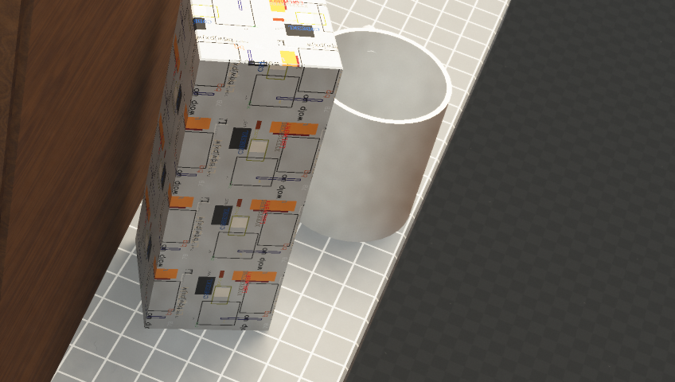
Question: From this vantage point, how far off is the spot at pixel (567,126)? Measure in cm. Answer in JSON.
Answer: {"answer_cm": 235.8}

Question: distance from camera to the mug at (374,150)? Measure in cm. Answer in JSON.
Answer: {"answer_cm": 92.3}

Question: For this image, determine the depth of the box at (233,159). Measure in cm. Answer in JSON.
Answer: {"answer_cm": 80.7}

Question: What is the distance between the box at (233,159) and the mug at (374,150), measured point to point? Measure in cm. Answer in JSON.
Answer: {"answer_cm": 13.7}

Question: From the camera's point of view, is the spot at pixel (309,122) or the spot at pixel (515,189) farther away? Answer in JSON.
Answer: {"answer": "spot at pixel (515,189)"}

